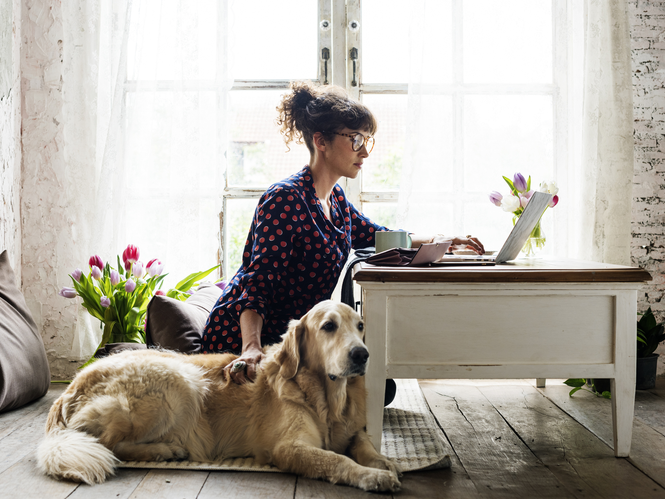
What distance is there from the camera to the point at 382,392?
1576 millimetres

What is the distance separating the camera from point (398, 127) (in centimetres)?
320

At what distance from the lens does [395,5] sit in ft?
10.3

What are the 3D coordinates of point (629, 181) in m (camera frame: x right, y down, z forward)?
(1.68, -0.38, 2.98)

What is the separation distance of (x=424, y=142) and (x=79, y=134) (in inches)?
77.5

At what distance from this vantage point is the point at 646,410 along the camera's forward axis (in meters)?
2.30

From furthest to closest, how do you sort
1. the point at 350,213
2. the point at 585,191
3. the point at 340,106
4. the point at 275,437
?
the point at 585,191 → the point at 350,213 → the point at 340,106 → the point at 275,437

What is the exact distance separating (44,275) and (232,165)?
125 cm

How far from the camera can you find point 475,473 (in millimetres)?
1591

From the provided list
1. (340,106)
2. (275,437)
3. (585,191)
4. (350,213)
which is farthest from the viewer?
(585,191)

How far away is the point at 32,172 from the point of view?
9.89ft

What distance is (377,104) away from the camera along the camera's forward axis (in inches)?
126

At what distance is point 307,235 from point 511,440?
1.05 meters

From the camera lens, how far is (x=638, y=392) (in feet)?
8.55

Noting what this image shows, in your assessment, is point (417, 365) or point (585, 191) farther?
point (585, 191)

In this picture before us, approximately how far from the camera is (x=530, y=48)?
3086mm

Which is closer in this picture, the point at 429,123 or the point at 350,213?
the point at 350,213

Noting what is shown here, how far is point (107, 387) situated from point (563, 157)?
274 centimetres

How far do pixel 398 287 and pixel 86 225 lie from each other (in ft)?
7.05

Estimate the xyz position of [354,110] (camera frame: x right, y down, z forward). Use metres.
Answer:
(0.08, -0.54, 2.05)

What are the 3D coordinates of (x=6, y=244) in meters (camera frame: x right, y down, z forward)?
(-1.78, -0.03, 2.87)

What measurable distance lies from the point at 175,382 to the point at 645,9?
3.26 m

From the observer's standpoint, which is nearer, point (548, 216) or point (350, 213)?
point (350, 213)
